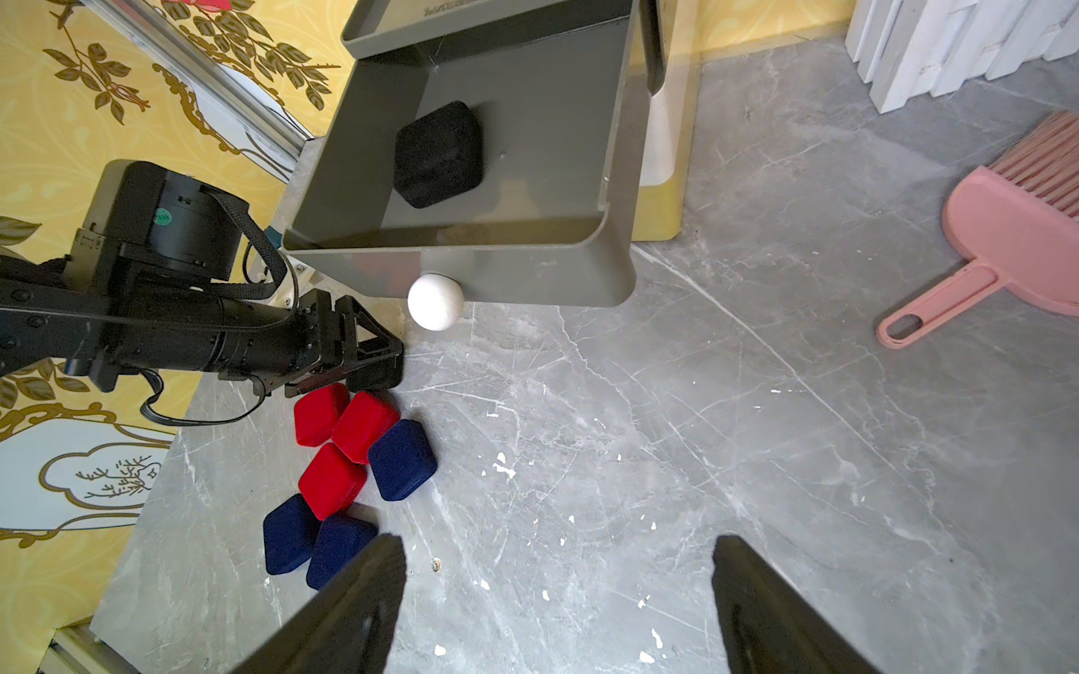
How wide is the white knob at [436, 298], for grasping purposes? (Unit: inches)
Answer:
I'd put it at 1.1 in.
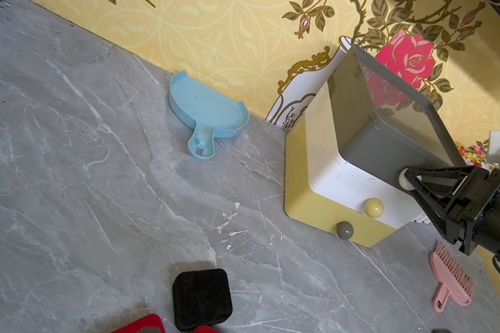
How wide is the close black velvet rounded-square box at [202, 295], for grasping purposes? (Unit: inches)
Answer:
I'd put it at 2.4 in.
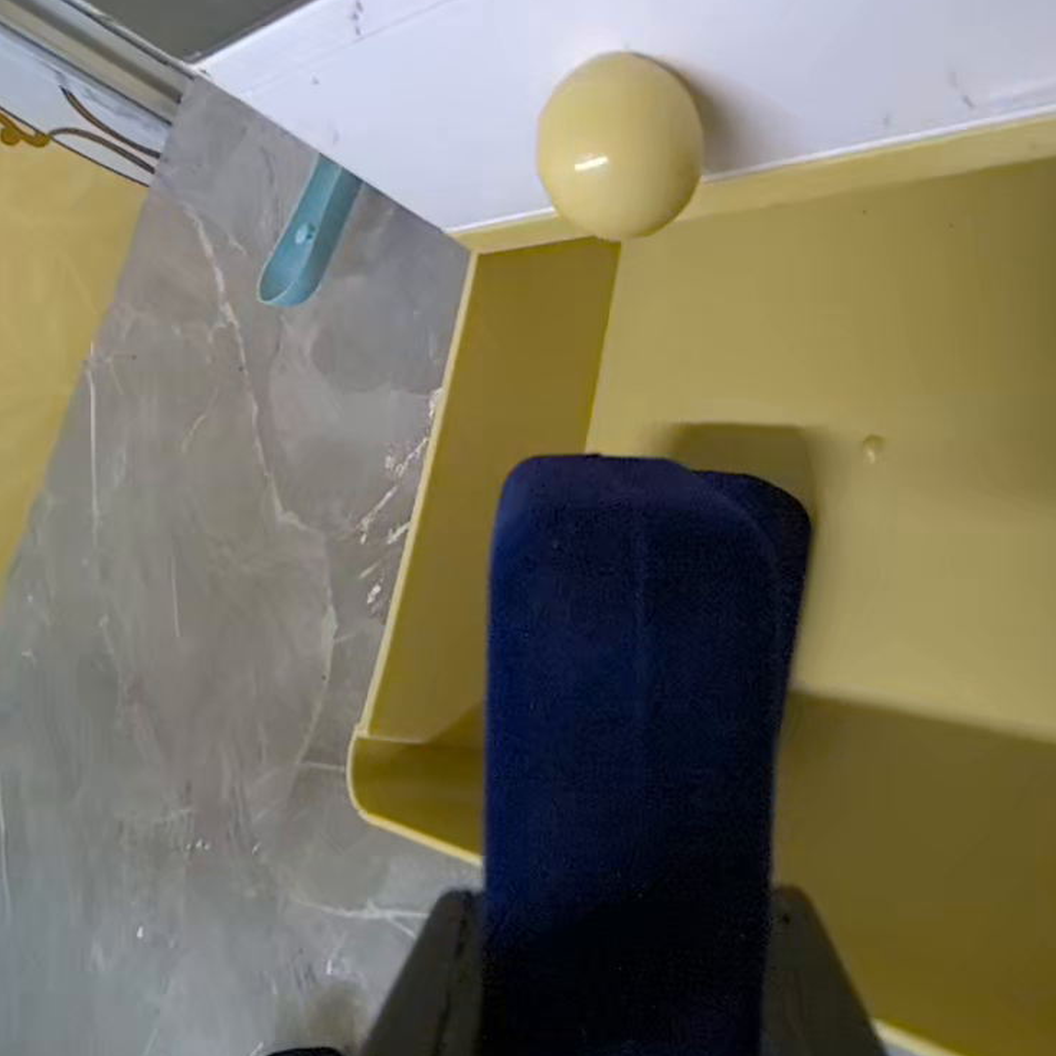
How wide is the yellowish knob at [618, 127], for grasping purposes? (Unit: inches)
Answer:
I'd put it at 1.1 in.
